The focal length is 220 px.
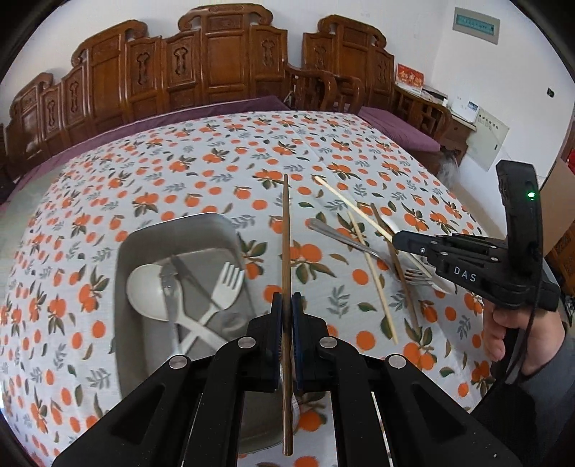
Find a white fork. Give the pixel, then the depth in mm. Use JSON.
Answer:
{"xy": [225, 287], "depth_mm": 206}

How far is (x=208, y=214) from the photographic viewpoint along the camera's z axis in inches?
8.16

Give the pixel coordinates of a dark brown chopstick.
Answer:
[286, 230]

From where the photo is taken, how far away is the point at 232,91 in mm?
968

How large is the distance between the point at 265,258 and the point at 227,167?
0.669 ft

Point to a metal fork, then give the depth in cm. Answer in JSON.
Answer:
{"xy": [413, 277], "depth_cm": 24.6}

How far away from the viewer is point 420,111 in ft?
3.34

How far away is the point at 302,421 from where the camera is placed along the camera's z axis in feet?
0.47

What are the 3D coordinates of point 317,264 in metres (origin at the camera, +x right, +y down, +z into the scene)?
(0.034, 0.023, 0.249)

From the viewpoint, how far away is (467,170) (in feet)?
4.11

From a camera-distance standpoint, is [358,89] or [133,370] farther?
[358,89]

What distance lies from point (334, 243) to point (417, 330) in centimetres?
14.7

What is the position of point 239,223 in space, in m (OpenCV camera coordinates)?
(-0.061, -0.026, 0.277)

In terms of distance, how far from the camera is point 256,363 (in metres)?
0.07

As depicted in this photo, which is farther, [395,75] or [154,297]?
[395,75]

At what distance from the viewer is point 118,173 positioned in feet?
1.12

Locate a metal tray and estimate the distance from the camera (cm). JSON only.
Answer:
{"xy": [151, 234], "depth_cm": 19.5}

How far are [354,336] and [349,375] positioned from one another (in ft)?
0.51

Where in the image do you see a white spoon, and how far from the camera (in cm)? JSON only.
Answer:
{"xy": [146, 291], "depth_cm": 17.6}

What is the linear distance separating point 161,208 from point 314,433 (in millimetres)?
333

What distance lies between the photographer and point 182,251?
229 mm

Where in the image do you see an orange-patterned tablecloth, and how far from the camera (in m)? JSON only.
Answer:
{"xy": [216, 172], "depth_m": 0.346}
